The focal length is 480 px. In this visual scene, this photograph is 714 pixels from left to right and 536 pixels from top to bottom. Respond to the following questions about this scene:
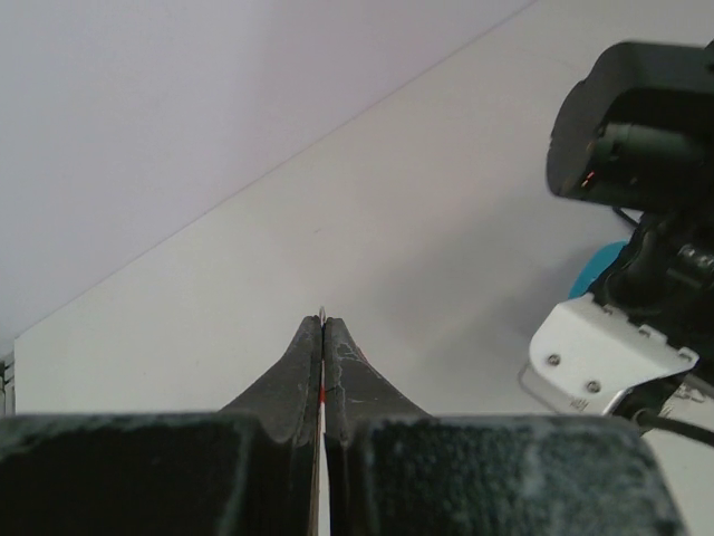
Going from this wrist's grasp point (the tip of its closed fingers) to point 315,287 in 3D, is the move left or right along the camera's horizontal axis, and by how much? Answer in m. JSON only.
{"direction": "left", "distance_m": 0.039}

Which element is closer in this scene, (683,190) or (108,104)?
(683,190)

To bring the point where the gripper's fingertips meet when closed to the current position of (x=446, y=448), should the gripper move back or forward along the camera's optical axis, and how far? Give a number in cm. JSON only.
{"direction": "back", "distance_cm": 11.6}

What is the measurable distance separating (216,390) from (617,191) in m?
0.427

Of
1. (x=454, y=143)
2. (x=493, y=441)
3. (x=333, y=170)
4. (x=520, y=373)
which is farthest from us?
(x=333, y=170)

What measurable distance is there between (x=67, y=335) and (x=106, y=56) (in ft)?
1.199

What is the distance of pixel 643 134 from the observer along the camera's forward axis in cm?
20.2

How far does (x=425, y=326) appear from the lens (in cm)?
48.6

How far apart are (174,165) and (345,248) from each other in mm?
271

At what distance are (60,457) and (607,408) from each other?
0.773ft

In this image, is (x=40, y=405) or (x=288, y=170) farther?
(x=288, y=170)

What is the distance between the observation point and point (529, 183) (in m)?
0.565

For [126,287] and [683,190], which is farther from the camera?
[126,287]

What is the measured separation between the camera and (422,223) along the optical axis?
573mm

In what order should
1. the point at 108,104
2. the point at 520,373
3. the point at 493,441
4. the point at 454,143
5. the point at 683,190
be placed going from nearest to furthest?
the point at 493,441 → the point at 683,190 → the point at 520,373 → the point at 108,104 → the point at 454,143

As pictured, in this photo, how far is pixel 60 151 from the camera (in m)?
0.563

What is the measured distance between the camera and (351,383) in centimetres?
9.2

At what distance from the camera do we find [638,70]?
19.2 cm

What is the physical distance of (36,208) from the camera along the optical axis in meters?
0.583

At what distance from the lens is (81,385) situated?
56.8 cm

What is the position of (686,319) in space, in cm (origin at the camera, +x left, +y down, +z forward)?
(-16.4, 2.6, 24.7)

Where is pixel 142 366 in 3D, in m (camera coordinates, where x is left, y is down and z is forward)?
(0.257, 0.118, 0.560)

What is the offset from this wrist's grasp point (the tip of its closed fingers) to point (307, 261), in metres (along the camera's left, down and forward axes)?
(0.051, -0.026, 0.440)

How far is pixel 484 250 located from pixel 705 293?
28.7cm

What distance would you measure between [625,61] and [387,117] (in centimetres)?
55.5

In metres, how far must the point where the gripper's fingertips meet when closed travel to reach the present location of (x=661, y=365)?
0.161

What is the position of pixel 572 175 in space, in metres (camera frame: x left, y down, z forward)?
(-0.095, -0.041, 0.218)
